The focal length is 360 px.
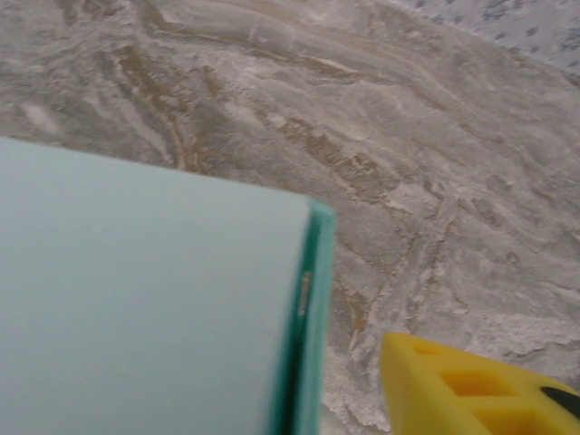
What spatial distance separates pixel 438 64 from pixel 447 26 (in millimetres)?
63

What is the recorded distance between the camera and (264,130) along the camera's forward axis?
1.042 ft

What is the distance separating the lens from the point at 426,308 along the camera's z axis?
12.18 inches

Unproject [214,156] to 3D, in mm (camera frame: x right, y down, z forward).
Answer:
(-65, -52, 298)

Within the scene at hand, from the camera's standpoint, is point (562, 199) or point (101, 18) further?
point (562, 199)

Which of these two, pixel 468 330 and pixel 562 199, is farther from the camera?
pixel 562 199

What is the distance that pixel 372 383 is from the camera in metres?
0.279

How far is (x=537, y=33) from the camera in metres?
0.438

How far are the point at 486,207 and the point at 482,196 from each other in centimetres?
1.3

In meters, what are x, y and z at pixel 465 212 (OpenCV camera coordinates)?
(0.173, -0.005, 0.350)

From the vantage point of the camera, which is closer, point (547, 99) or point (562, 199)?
point (562, 199)

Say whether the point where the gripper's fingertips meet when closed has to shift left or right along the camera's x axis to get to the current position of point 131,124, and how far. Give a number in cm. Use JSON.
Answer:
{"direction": "left", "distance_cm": 13.1}

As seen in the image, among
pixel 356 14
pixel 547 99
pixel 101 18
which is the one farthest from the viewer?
pixel 547 99

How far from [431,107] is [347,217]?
167 millimetres

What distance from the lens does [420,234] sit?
32.9 centimetres

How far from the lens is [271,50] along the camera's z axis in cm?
34.5

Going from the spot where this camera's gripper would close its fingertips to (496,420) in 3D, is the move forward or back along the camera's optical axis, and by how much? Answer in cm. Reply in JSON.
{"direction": "back", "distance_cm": 3.3}

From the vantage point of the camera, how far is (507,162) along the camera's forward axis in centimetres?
38.4

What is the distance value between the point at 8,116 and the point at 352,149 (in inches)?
11.04

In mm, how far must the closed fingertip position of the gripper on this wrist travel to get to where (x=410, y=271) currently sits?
246

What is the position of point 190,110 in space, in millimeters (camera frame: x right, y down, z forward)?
(-87, -93, 305)

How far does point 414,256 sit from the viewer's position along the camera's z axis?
32.1 cm

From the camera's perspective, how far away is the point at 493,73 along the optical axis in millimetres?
419

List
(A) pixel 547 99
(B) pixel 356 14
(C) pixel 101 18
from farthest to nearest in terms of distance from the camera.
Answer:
(A) pixel 547 99, (B) pixel 356 14, (C) pixel 101 18

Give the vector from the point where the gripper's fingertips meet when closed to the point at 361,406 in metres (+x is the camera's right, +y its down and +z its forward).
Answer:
(0.053, 0.110, 0.179)

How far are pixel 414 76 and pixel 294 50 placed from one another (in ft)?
0.445

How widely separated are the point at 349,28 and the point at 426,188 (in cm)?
19.1
